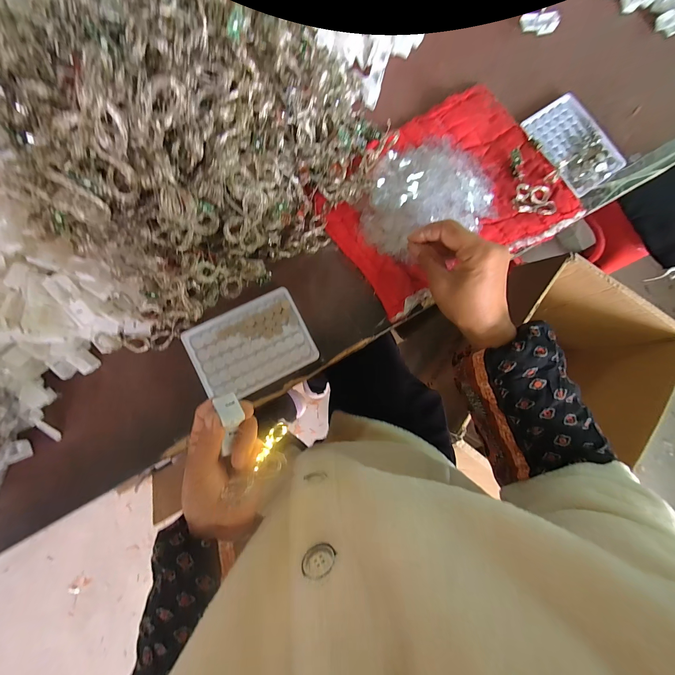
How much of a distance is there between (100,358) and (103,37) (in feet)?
0.957

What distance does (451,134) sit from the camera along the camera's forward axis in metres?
0.395

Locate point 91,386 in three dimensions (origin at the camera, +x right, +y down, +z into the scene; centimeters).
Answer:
(-28.4, 5.7, 34.0)

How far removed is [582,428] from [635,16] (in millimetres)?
646

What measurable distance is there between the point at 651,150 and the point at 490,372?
1.468 feet

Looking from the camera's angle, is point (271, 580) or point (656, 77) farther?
point (656, 77)

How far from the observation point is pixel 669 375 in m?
0.605

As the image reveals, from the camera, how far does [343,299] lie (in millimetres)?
368

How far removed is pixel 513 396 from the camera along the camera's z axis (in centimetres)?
28.1

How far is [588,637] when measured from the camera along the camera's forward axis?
137mm

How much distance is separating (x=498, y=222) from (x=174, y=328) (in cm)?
42.5

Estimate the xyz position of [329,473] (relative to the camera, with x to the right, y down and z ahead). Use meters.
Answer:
(-0.008, 0.139, 0.302)

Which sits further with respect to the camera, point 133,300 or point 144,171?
point 133,300

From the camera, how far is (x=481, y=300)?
27.5 centimetres

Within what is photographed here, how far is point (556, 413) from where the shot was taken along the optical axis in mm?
280

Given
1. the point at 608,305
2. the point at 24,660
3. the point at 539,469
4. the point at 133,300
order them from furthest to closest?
the point at 24,660 > the point at 608,305 > the point at 133,300 > the point at 539,469

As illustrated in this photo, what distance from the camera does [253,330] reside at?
1.115 feet

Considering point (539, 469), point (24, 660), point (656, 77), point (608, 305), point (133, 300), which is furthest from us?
point (24, 660)

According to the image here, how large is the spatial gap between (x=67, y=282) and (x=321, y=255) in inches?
10.49

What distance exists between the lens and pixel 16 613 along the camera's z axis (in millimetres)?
949

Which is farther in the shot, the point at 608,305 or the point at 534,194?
the point at 608,305

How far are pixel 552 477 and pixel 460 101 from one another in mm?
463

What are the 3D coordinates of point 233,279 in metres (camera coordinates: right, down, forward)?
(-0.116, -0.065, 0.327)
